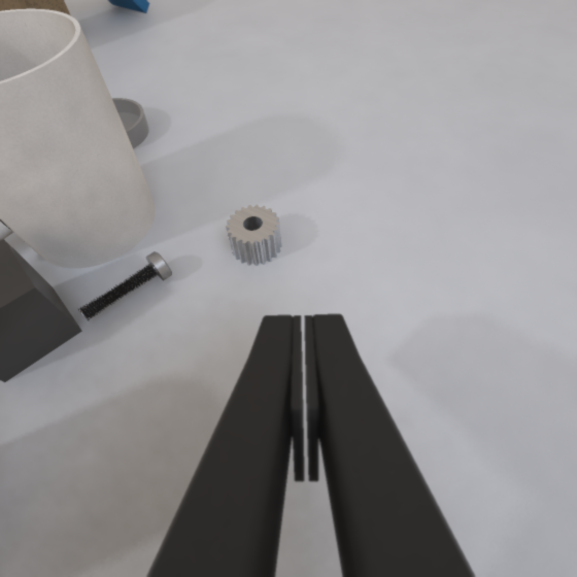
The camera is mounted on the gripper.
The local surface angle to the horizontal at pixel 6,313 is 90 degrees.
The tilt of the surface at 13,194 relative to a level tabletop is 89 degrees.
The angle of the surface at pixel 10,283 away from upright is 90 degrees.
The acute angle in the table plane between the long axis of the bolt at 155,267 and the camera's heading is 51 degrees.
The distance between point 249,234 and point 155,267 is 51 millimetres.
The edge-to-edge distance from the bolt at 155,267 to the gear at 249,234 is 34 millimetres.
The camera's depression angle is 55 degrees.
